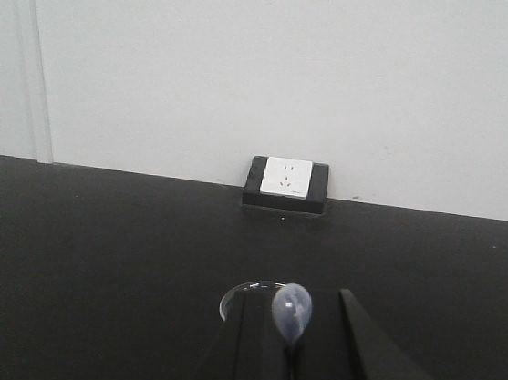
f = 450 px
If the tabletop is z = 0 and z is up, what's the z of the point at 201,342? Relative to the tabletop, the height of the point at 201,342 is 0.0 cm.
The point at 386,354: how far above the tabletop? Measured up from the tabletop, the point at 386,354 is at 23.8 cm.
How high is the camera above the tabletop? The camera is 29.6 cm above the tabletop.
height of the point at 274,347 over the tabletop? Measured up from the tabletop, the point at 274,347 is at 23.3 cm.
